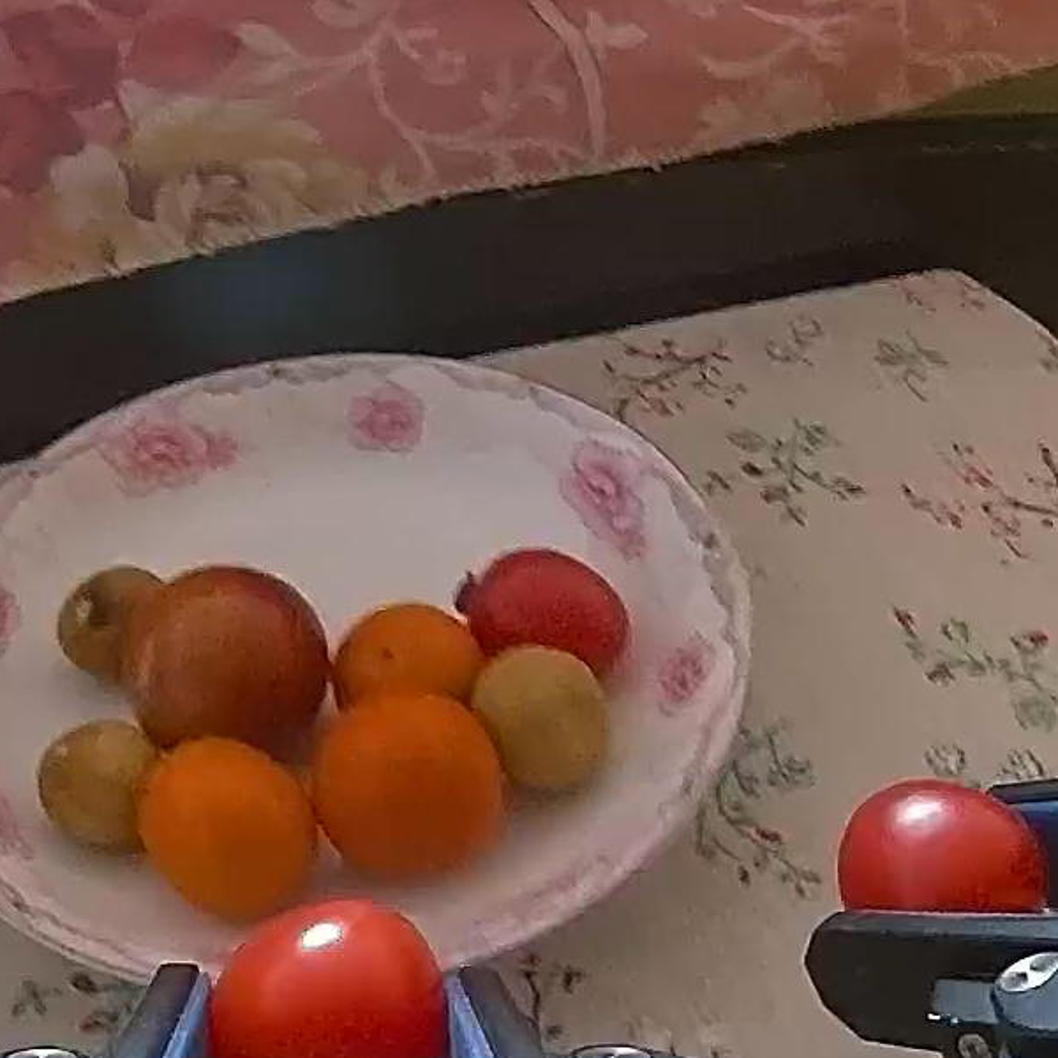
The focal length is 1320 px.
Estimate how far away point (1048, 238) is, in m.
0.397
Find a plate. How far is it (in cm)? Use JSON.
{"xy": [367, 478], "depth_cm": 33.1}
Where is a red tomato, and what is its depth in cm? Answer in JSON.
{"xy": [926, 845], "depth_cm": 16.2}
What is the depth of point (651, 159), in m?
0.350
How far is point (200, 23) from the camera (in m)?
0.312
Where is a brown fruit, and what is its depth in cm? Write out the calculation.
Location: (221, 646)
Endpoints: (127, 650), (329, 664)
Apparent size = sqrt((329 - 127)^2 + (664 - 650)^2) = 202 px
Real size: about 4.1 cm
Distance from the camera = focal length * real size / apparent size = 1320 * 4.1 / 202 = 26.8 cm
